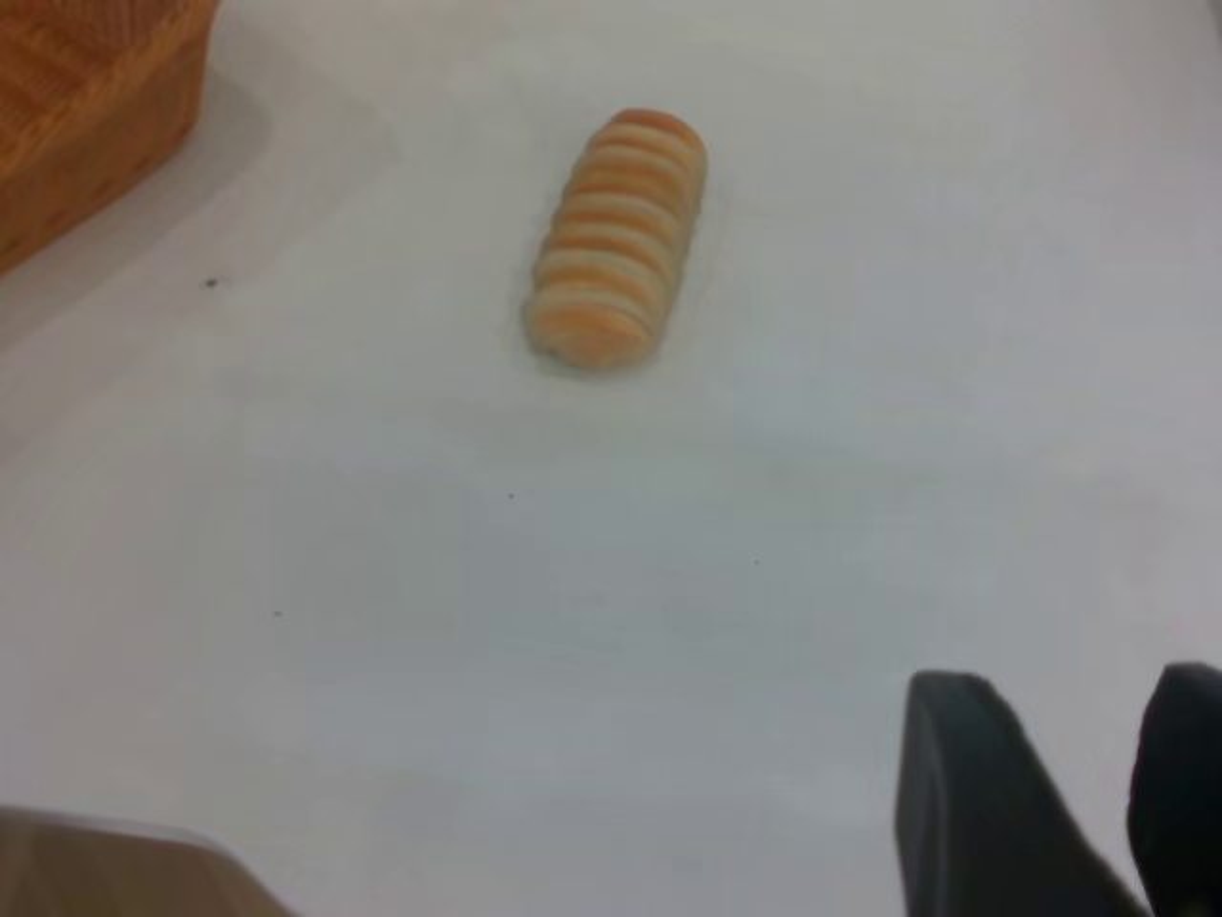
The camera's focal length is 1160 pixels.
If the gripper is at the image centre, which way, left or right, must it move in the image to get away from the basket at (65,134)? Right
If the basket at (65,134) were pushed a little toward the right edge of the frame, would it get farther from the centre? No
